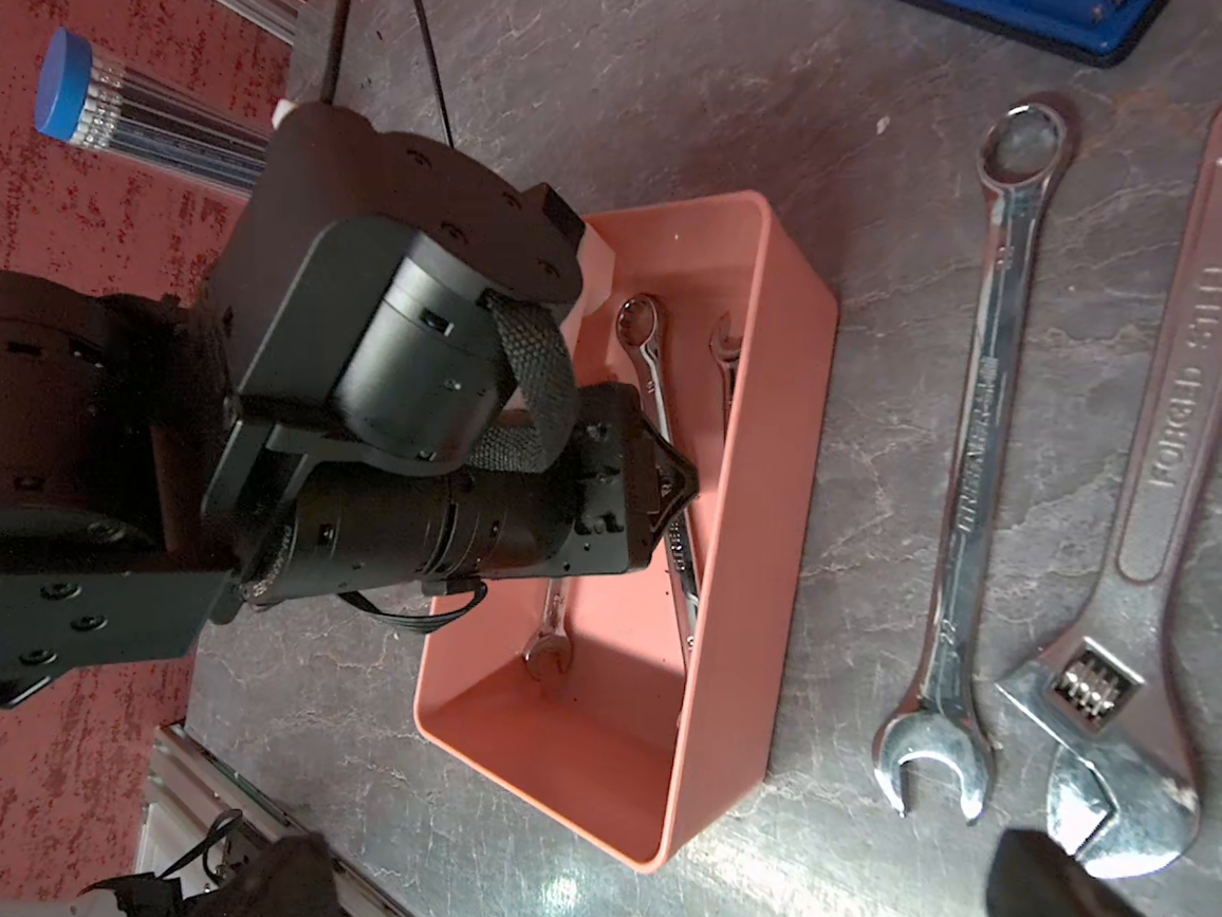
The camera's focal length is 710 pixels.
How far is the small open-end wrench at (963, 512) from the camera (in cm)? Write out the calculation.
True size: about 24.3 cm
Edge pixels: (932, 761), (1016, 106)
Size in pixels = sqrt((1016 - 932)^2 + (761 - 106)^2) = 660 px
Depth = focal length * true size / size in pixels = 710 * 24.3 / 660 = 26.1 cm
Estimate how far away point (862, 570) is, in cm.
30.4
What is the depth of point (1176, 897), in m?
0.228
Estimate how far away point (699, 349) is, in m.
0.367
